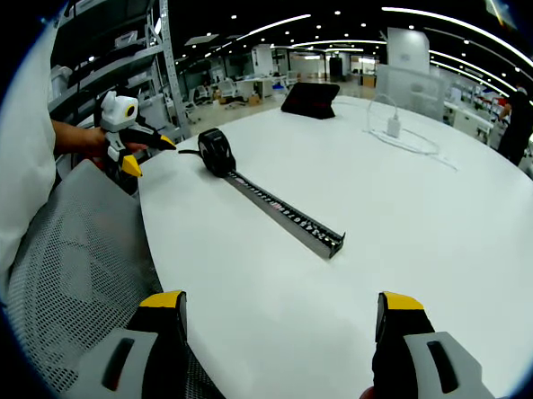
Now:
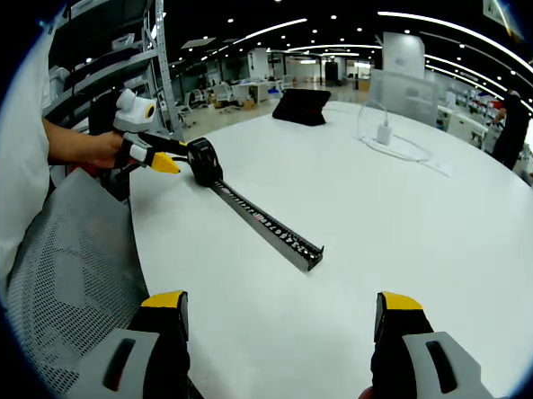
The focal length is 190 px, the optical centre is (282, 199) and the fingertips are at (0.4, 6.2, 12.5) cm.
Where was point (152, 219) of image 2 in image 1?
[163, 210]
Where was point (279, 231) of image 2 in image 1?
[299, 219]
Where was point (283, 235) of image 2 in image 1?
[303, 223]
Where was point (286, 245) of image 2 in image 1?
[306, 233]
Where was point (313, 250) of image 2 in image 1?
[335, 237]
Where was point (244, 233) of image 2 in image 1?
[260, 222]
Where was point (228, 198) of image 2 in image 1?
[243, 187]
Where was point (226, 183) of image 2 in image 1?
[239, 173]
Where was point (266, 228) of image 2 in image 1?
[285, 216]
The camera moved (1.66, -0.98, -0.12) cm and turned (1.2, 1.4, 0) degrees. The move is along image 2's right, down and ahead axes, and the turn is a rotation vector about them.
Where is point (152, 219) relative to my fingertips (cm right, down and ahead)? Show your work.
In image 1: (163, 210)
Lens distortion: too large to triangulate
Estimated depth: about 26.6 cm
Right of the camera: about -22.1 cm
Down from the camera: about 3.4 cm
Offset = (right, down, depth) - fingertips = (-22.1, 3.4, 26.6) - (0.4, 6.2, 12.5) = (-22.5, -2.8, 14.1) cm
Between the fingers? no
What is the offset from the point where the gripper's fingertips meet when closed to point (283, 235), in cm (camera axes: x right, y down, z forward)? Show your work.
In image 1: (303, 223)
Lens distortion: small
Corrected for the turn = (303, 223) rotated by (-1.2, -1.4, 0) degrees = (298, 227)
Disparity in x = 298 - 283 = 15 px
Pixels from centre = 298 - 282 = 16 px
Depth = (focal length * move right - pixels from centre * move ahead) / disparity = (190 * 1.66 - 16 * (-0.12)) / 15 = (315.4 - (-1.92)) / 15 = 317.32 / 15 = 21.2 cm
Right of the camera = (x - centre x) * depth / focal length = (283 - 282) * 21.2 / 190 = 0.1 cm
Down from the camera = (y - centre y) * depth / focal length = (235 - 199) * 21.2 / 190 = 4.0 cm
Offset = (right, down, depth) - fingertips = (0.1, 4.0, 21.2) - (0.4, 6.2, 12.5) = (-0.3, -2.2, 8.7) cm
Between the fingers? no
